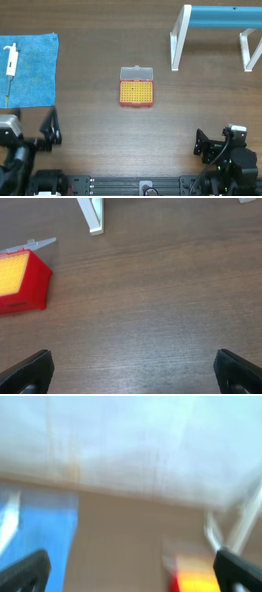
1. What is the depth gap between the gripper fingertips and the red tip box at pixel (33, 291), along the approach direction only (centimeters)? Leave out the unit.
17.4
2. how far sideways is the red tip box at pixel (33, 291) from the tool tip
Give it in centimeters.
left: 16.0
